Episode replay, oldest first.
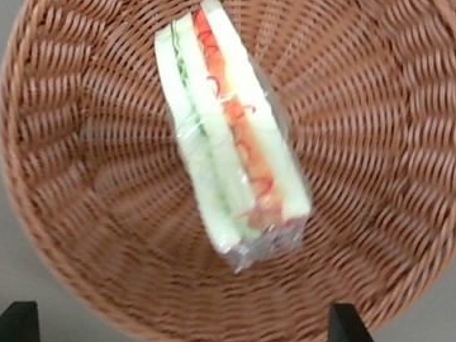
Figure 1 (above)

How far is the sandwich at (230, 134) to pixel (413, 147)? 142 mm
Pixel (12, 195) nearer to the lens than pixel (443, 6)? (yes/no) No
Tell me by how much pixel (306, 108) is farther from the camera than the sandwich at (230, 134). 79 mm
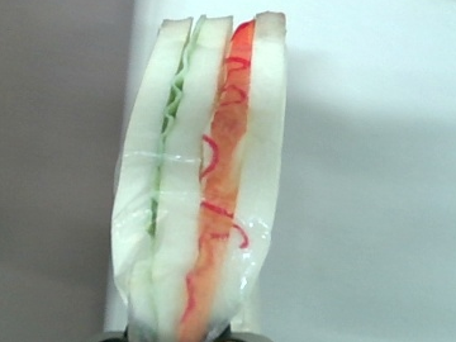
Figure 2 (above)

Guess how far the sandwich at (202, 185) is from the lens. 134 mm
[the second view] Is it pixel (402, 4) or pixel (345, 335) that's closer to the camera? Pixel (402, 4)
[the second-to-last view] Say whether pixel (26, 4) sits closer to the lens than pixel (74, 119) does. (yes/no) Yes
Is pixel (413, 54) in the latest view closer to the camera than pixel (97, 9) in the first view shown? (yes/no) Yes
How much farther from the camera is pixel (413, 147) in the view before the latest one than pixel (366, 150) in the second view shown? 50 mm
